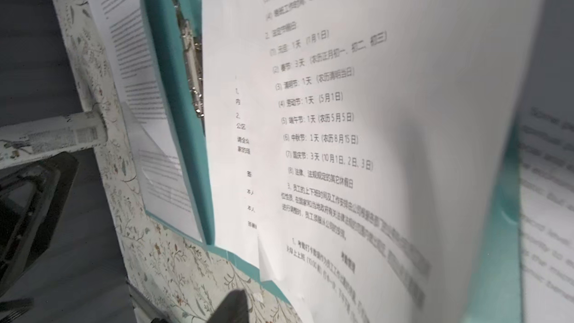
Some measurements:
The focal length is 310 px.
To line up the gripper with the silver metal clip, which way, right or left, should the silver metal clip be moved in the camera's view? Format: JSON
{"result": "right"}

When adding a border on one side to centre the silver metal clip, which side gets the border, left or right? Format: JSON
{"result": "left"}

